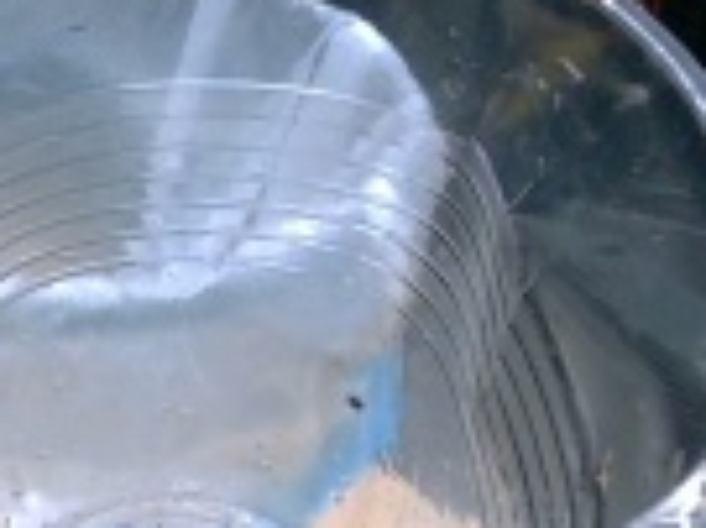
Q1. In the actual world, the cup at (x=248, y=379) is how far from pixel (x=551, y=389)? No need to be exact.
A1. 6cm

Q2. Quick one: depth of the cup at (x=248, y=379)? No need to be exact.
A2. 15cm

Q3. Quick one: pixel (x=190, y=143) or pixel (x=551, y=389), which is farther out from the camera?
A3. pixel (x=190, y=143)

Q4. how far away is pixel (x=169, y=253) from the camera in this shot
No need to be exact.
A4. 14cm

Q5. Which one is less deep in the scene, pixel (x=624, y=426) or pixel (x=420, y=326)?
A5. pixel (x=624, y=426)

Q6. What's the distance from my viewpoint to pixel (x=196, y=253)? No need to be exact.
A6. 14cm

